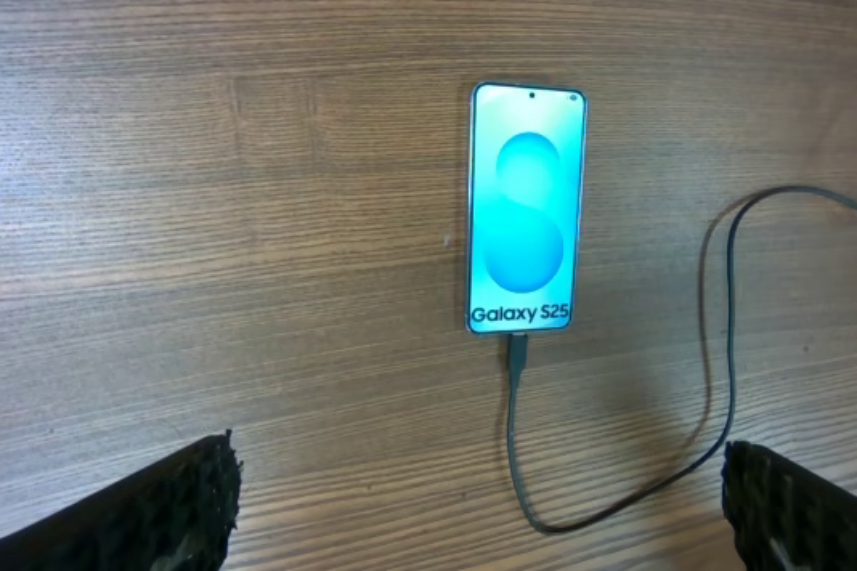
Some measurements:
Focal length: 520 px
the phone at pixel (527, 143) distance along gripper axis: 23.5 cm
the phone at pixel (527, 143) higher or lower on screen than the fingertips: higher
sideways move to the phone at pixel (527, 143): 2.1 cm to the right
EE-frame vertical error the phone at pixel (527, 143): 1.3 cm up
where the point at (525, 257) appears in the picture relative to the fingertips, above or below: above
